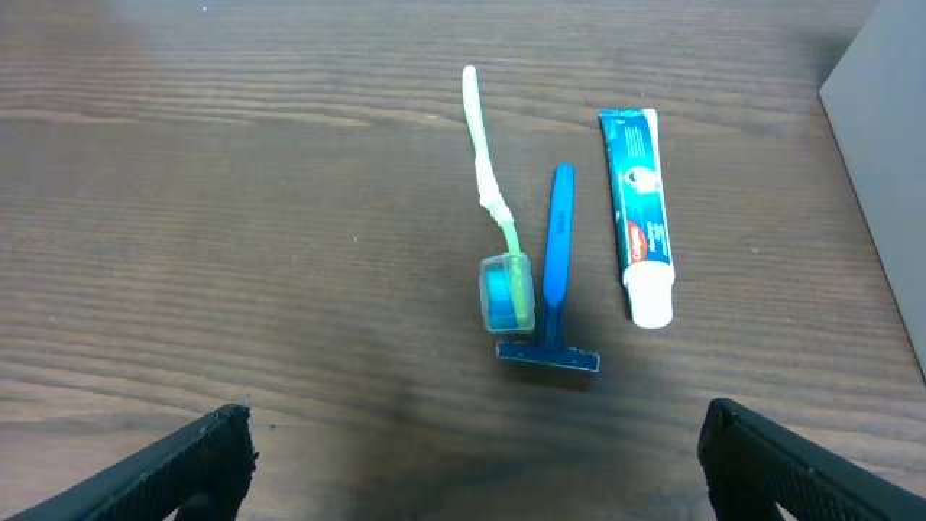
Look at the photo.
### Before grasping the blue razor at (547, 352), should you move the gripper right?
yes

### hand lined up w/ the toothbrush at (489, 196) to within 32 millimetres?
yes

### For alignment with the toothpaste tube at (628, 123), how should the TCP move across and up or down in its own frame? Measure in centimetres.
8.9 centimetres right, then 2.7 centimetres up

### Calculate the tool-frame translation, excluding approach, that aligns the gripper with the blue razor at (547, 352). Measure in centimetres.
3.4 centimetres right, then 4.8 centimetres down

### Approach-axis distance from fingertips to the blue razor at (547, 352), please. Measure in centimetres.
8.8 centimetres

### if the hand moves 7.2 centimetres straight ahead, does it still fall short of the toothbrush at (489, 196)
yes

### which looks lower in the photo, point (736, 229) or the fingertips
the fingertips

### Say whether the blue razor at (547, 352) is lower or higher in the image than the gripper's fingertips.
higher

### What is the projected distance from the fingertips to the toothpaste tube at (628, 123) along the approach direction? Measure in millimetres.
193 millimetres

